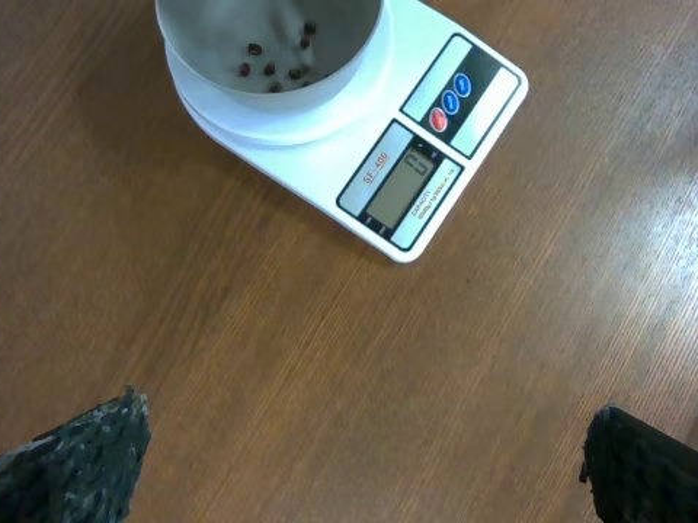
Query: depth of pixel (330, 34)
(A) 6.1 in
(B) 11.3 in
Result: (B) 11.3 in
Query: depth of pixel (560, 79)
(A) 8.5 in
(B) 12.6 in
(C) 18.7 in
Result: (B) 12.6 in
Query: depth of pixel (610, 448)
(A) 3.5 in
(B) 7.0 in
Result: (A) 3.5 in
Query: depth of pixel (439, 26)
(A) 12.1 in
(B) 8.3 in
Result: (A) 12.1 in
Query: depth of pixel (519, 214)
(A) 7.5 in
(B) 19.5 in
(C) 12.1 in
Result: (C) 12.1 in
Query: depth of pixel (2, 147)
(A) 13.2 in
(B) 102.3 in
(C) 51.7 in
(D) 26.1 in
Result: (A) 13.2 in
